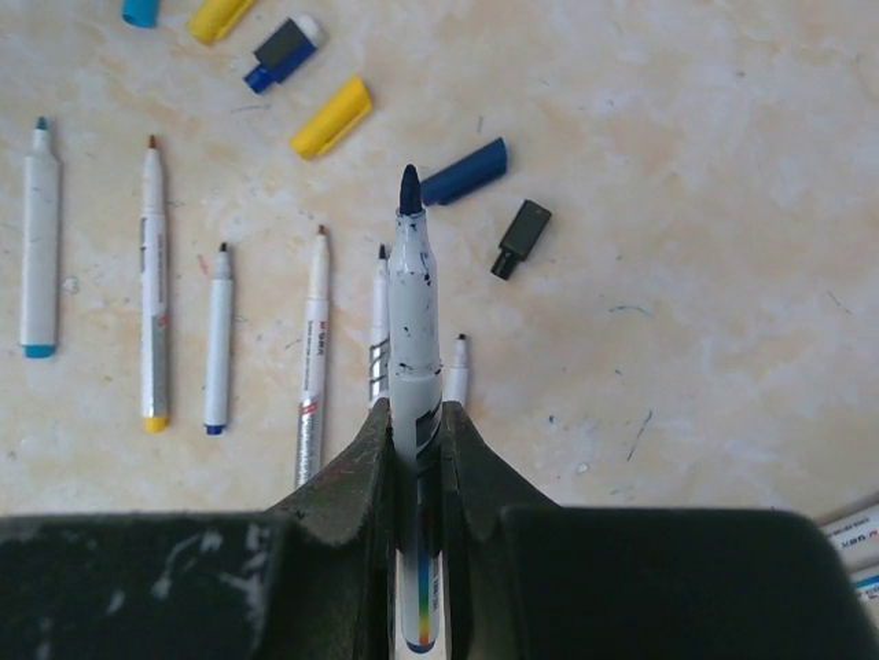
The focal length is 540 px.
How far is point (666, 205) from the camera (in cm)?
23.0
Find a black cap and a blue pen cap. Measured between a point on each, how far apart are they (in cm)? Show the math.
Black cap: pixel (526, 227), depth ~ 22.3 cm
Blue pen cap: pixel (484, 165), depth ~ 22.6 cm
Difference in the image plane ~ 3.2 cm
Depth difference = 22.6 - 22.3 = 0.3 cm
Straight-line distance = sqrt(difference in the image plane**2 + depth difference**2) = sqrt(3.2**2 + 0.3**2) = 3.2 cm
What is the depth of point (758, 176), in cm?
22.6
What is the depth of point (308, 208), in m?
0.243
